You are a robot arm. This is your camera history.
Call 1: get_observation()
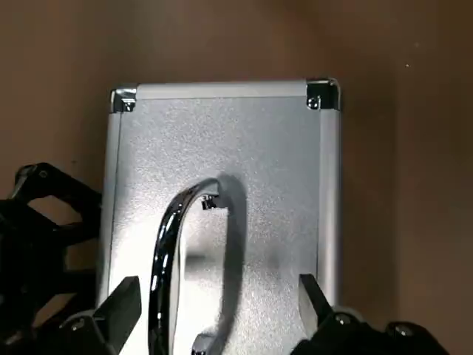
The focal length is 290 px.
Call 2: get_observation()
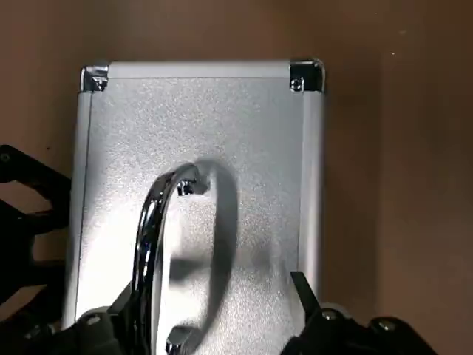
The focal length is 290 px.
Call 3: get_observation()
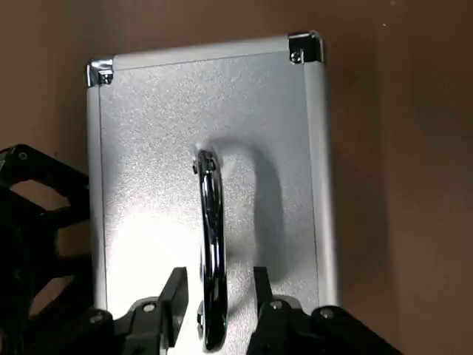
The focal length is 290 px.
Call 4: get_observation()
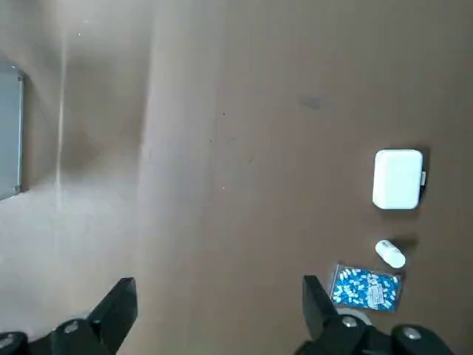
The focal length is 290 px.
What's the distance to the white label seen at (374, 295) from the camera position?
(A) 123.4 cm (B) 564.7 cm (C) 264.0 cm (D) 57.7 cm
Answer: (D)
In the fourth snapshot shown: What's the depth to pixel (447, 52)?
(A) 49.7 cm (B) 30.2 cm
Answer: (A)
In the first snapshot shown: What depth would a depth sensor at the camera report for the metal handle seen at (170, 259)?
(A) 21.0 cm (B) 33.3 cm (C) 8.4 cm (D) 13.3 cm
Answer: (D)
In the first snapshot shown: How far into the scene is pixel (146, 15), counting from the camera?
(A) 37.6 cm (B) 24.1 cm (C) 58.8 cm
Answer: (A)
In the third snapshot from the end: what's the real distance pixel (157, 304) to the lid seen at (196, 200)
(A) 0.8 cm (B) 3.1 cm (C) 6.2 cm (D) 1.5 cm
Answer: (C)
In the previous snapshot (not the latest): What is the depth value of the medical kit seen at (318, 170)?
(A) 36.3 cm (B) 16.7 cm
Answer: (B)
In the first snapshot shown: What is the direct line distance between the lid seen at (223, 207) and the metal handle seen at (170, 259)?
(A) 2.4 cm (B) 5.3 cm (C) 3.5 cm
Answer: (B)
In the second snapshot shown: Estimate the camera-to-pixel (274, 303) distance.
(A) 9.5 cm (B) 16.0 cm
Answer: (B)
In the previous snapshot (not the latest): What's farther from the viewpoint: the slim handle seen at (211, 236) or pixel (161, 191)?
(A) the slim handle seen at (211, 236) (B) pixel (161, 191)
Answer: (B)
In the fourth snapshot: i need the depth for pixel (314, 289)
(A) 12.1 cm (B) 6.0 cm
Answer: (A)
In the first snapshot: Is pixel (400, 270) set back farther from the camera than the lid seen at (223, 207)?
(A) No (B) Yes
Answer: (B)
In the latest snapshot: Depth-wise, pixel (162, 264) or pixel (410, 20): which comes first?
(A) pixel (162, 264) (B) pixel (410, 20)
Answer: (B)
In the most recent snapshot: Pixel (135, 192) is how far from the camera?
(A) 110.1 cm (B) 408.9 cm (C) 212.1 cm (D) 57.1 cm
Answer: (D)
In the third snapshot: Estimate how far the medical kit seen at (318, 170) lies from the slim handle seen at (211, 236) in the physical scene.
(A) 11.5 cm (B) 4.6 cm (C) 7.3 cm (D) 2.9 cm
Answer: (C)
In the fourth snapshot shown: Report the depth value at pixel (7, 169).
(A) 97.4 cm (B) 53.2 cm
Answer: (B)
